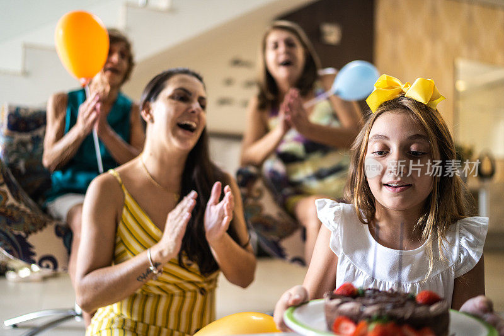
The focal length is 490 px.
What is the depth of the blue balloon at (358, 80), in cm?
166.8
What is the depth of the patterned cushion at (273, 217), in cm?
180.1
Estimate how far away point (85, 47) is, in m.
1.376
